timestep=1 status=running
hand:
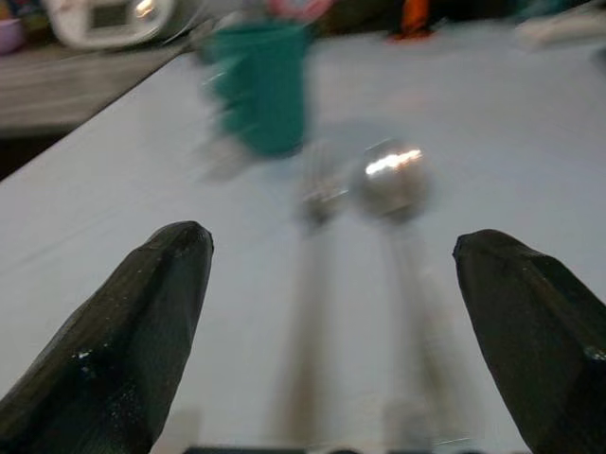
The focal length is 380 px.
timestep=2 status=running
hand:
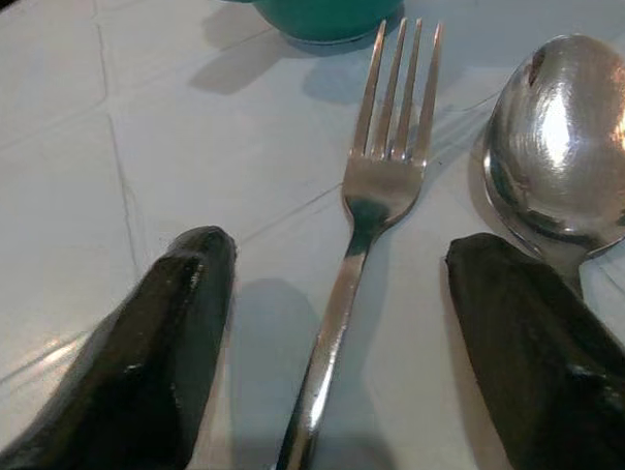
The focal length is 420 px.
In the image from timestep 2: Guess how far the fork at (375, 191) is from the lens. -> 4.7 in
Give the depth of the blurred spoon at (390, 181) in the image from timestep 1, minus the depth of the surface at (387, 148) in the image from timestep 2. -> 4.3 in
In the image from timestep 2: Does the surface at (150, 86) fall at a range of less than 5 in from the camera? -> no
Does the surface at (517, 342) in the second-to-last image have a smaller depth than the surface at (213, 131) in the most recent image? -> yes
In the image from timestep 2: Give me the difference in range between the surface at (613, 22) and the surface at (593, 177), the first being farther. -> 2.1 in
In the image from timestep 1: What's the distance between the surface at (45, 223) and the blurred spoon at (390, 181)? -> 10.1 in
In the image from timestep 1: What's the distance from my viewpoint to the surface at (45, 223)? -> 11.5 in
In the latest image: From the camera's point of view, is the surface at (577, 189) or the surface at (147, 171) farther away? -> the surface at (147, 171)
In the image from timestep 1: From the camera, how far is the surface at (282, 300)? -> 7.9 in
